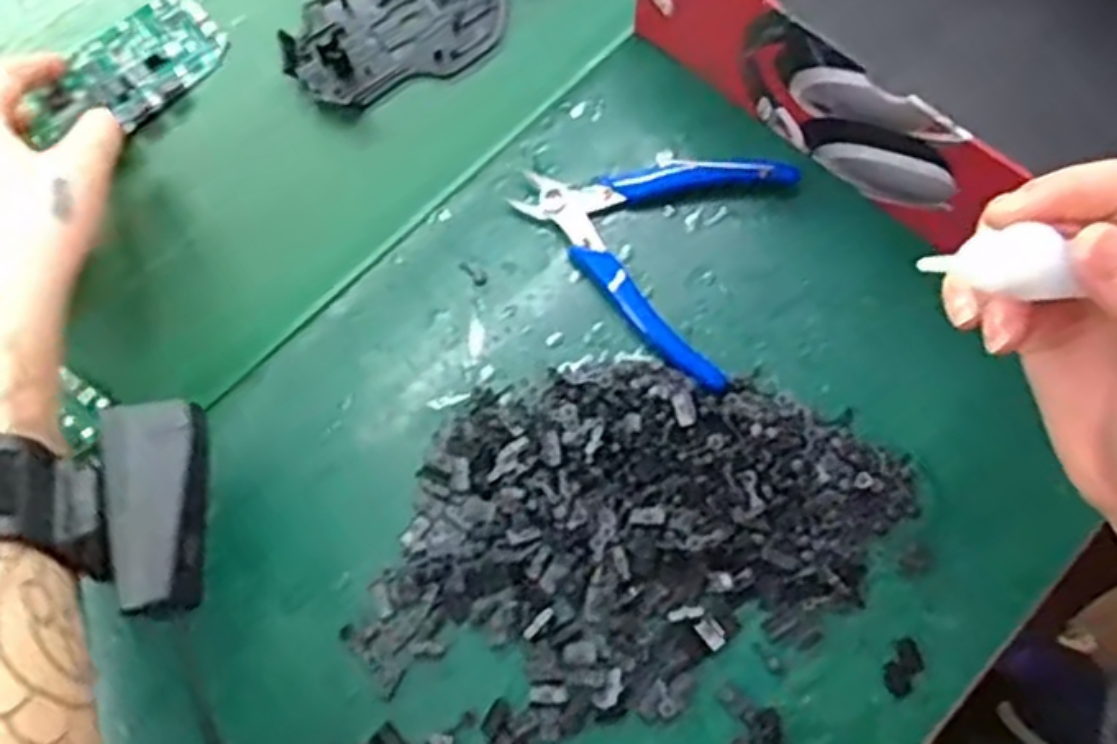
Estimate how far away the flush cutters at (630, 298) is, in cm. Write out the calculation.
Opposite edges: (526, 177), (799, 177)
Real size ~ 12.3 cm
Size in the image = 799 - 526 = 273 px
Focal length ~ 1030 px
Distance = focal length * real size / size in the image = 1030 * 12.3 / 273 = 46.4 cm
